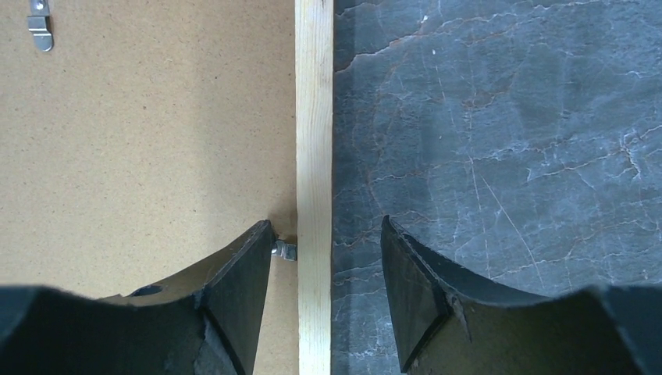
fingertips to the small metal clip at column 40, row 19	0.154 m
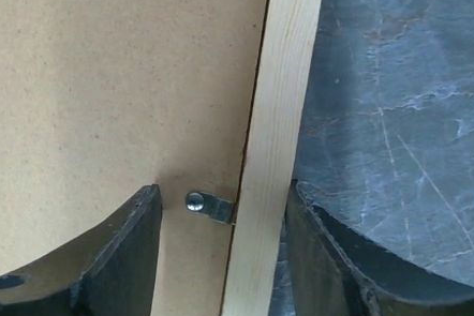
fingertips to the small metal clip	0.014 m
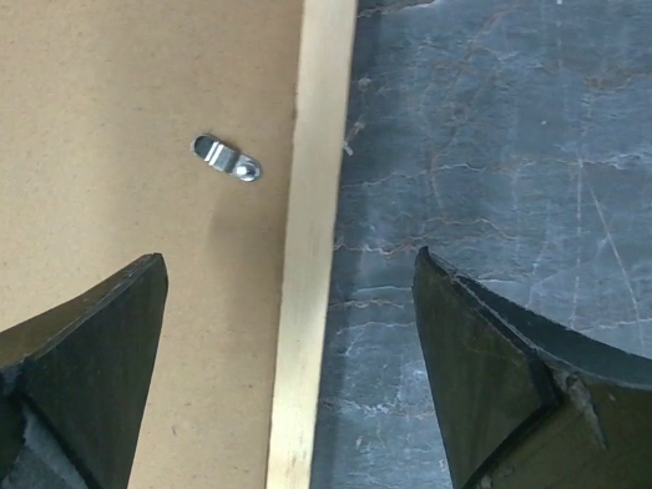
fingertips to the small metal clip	0.049 m
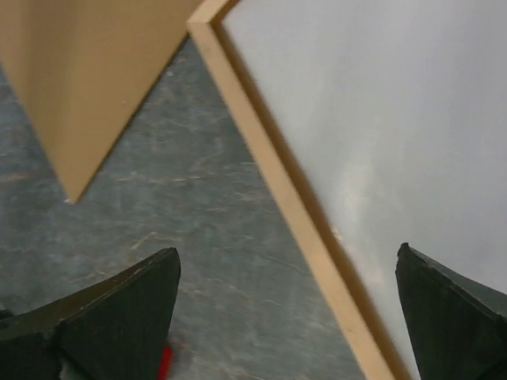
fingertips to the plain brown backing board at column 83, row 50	0.335 m
